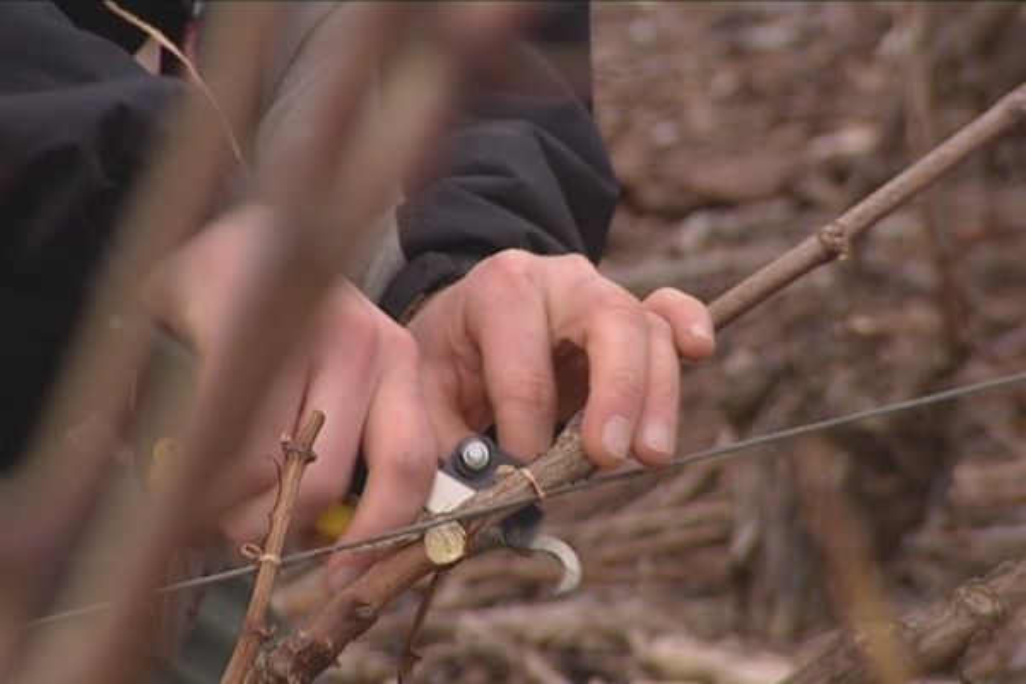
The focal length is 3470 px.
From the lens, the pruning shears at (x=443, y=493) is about 1.22m away.
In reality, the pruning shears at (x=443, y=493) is 0.06m wide.
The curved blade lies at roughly 1.22m from the camera.
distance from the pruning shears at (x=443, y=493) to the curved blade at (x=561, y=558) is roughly 0.05m
